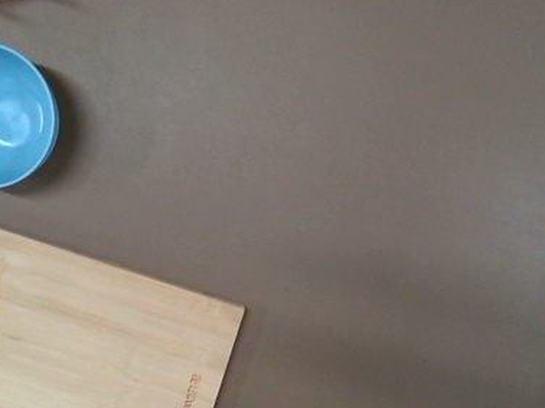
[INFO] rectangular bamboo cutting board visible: True
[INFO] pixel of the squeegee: Squeegee not visible
